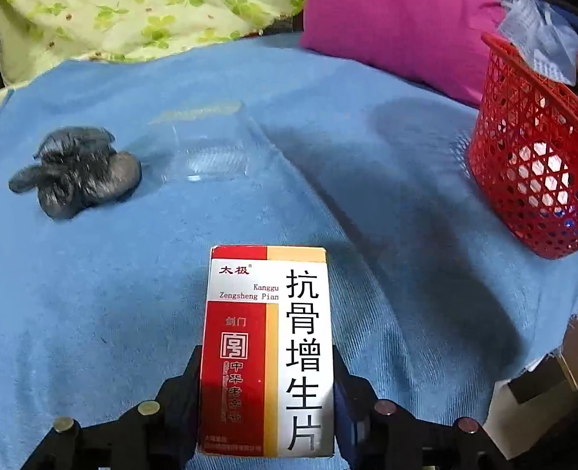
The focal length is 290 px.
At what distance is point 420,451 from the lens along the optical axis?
0.05m

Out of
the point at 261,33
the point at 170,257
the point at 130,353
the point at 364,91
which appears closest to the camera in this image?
the point at 130,353

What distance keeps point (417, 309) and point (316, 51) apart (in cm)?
52.2

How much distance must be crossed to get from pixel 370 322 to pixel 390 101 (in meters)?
0.31

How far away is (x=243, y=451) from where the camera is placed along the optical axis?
0.244 feet

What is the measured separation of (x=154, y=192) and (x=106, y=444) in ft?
0.69

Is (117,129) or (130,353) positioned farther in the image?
(117,129)

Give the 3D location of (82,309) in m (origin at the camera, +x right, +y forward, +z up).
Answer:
(-0.143, 0.161, -0.047)

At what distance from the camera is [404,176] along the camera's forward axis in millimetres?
241

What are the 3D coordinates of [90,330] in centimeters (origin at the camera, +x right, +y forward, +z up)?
(-13.1, 15.2, -5.9)

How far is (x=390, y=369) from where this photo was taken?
141 millimetres

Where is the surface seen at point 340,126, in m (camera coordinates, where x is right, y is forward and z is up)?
(0.055, 0.289, 0.115)

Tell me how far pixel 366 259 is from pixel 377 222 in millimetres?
35

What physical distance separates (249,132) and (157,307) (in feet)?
0.62

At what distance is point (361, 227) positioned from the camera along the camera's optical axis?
0.664 feet

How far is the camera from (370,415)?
0.230 ft

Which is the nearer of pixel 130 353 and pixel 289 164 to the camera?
pixel 130 353

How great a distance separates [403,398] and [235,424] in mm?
100

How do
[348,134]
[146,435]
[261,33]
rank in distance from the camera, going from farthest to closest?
1. [261,33]
2. [348,134]
3. [146,435]

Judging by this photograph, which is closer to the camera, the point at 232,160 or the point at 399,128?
the point at 232,160

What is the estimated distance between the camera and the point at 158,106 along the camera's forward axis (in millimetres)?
343

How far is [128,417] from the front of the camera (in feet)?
0.20

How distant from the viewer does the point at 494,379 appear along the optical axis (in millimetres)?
135
